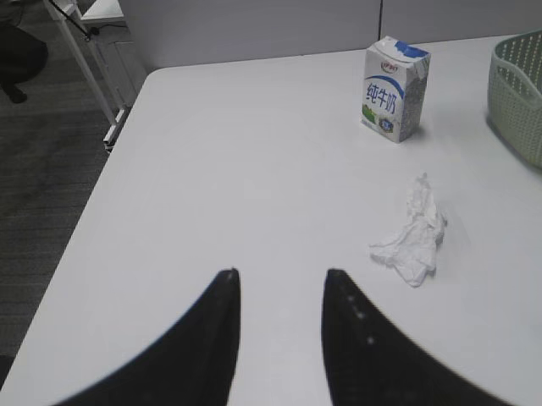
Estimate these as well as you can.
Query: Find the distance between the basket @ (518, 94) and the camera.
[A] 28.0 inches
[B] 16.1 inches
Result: B
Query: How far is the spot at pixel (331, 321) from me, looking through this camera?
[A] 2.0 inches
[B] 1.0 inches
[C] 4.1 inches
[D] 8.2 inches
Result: C
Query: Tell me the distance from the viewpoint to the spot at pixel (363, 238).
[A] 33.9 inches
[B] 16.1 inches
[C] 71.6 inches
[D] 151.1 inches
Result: B
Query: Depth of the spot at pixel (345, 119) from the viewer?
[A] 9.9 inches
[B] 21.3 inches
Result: B
